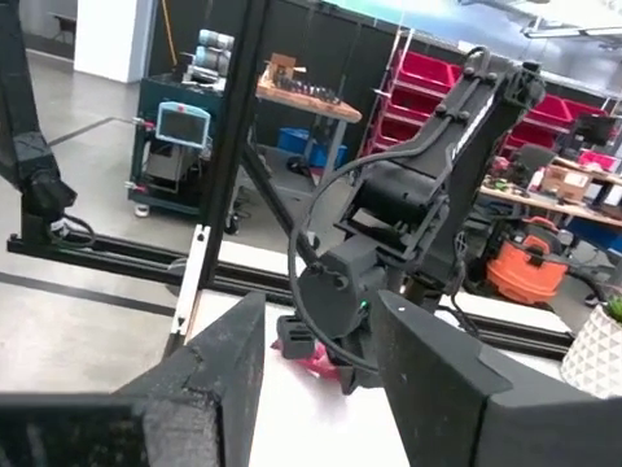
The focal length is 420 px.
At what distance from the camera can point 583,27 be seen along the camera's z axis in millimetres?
4574

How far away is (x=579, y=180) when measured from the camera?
343.1 cm

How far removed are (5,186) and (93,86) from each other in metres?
3.214

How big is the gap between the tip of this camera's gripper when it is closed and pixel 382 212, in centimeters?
29.1

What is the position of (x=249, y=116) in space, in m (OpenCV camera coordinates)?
(-0.079, -0.150, 0.532)

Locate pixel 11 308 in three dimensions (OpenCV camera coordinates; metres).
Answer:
(-1.213, 0.302, 1.587)

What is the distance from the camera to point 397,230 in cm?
38.4

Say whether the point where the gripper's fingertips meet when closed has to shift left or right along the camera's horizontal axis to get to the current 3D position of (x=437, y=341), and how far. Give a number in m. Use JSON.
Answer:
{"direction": "right", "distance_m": 0.021}

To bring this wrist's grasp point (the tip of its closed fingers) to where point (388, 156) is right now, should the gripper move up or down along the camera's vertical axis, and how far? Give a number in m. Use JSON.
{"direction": "up", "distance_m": 0.091}

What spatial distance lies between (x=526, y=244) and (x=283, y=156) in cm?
194.7

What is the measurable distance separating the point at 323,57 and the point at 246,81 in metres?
4.098

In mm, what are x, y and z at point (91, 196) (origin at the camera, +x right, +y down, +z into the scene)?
(-1475, -248, 2695)

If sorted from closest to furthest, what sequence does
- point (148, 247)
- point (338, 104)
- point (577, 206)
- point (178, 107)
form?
1. point (148, 247)
2. point (178, 107)
3. point (338, 104)
4. point (577, 206)

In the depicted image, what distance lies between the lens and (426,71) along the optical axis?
166.16 inches

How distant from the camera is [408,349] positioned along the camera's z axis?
0.084 metres

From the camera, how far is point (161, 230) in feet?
8.331

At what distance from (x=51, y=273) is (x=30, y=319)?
0.360 metres

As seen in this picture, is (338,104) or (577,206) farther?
(577,206)

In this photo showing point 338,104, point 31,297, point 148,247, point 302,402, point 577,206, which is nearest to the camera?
point 302,402

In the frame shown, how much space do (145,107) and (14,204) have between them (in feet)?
3.192

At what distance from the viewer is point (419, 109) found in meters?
4.281

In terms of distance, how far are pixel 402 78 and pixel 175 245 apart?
9.603 ft

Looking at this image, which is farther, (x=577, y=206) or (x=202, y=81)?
(x=577, y=206)

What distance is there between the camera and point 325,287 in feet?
1.156

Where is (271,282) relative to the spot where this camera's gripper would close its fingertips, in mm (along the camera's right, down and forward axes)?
(-67, 60, 570)

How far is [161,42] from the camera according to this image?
4.219 meters
